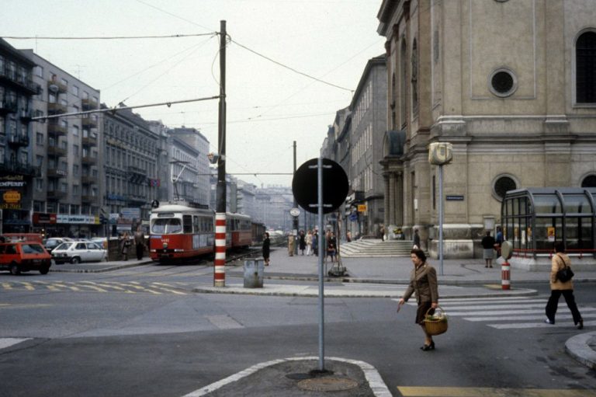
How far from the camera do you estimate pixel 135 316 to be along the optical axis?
14.7 metres

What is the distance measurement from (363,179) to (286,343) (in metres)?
67.5

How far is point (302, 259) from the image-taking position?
145 ft

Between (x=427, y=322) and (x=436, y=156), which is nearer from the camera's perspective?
(x=427, y=322)

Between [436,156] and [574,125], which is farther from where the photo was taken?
[574,125]

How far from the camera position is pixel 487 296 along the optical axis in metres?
19.7

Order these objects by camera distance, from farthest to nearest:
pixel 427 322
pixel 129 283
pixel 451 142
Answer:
pixel 451 142 > pixel 129 283 > pixel 427 322

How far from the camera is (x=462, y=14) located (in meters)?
37.3

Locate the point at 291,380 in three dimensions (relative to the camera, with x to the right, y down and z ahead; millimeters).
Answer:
(-76, 2103, 8328)

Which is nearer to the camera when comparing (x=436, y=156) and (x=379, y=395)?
(x=379, y=395)

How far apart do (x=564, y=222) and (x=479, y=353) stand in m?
21.0

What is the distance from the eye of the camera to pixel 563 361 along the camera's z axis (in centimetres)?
1011

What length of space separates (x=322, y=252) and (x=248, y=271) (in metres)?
13.3

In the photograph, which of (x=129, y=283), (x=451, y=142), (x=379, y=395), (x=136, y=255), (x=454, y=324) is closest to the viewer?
(x=379, y=395)

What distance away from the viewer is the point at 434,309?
35.0ft

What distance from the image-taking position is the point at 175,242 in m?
38.5

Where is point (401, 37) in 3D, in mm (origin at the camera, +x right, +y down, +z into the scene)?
(7009, -10867, 48656)

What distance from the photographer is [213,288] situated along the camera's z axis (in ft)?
69.2

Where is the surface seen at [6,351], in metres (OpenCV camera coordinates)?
(-4.24, 2.23, 10.47)

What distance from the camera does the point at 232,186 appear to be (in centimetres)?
5047

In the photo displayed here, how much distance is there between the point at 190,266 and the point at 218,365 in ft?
93.7

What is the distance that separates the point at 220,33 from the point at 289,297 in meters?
8.92

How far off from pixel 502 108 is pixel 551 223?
9408 millimetres
